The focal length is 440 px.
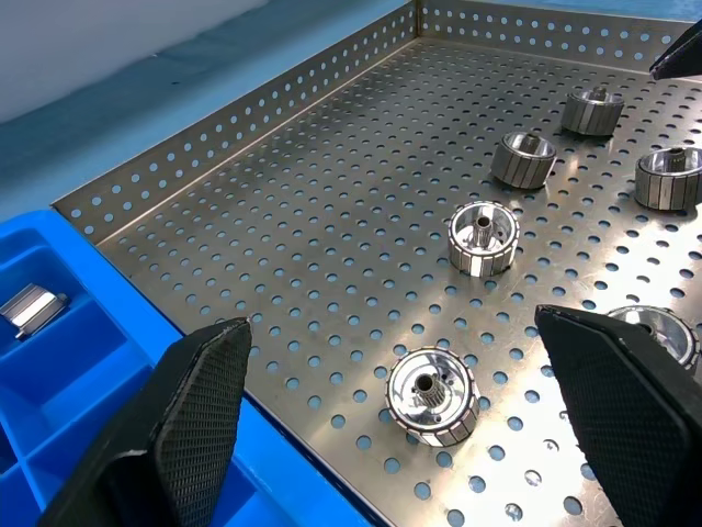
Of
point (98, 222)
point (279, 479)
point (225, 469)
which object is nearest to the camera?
point (225, 469)

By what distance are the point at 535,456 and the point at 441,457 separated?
0.039 metres

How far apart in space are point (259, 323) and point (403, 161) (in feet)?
0.566

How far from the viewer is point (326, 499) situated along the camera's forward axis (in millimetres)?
116

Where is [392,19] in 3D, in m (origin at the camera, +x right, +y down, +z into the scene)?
(0.043, -0.269, 0.466)

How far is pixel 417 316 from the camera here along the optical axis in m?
0.239

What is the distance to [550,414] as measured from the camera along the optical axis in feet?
0.627

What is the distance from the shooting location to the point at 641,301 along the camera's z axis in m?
0.225

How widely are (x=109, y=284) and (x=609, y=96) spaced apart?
364 millimetres

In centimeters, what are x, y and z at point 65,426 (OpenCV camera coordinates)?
(-11.0, 6.2, 16.1)

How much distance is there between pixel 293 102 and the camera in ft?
1.341

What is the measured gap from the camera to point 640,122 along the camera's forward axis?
1.109ft

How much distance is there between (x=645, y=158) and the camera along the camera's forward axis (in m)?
0.273

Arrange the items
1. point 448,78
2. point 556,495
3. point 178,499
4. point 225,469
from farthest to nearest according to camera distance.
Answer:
point 448,78, point 556,495, point 225,469, point 178,499

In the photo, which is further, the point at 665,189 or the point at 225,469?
the point at 665,189

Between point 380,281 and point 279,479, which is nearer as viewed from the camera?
point 279,479

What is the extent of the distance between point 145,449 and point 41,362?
18.9cm

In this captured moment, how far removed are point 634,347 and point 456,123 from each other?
330mm

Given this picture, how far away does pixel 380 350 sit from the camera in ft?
0.745

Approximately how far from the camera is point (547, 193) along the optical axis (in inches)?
11.54

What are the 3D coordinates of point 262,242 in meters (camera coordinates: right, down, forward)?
(-0.063, -0.016, 0.300)

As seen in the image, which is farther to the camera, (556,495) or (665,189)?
(665,189)
